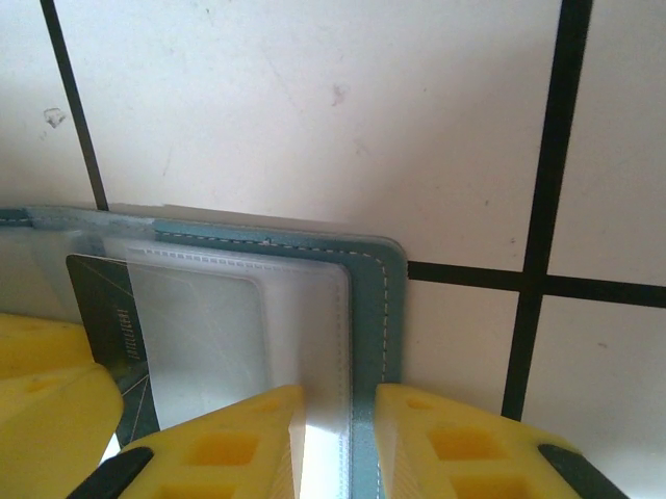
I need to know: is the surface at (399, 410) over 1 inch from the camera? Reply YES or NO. YES.
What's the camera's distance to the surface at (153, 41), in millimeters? 81 millimeters or so.
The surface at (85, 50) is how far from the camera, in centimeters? Around 8.7 centimeters.
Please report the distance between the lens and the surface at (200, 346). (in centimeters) 9.9 centimeters, roughly.
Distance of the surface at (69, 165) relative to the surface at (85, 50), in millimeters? They're about 29 millimeters apart.
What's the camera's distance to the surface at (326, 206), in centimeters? Depth: 8.1 centimeters.
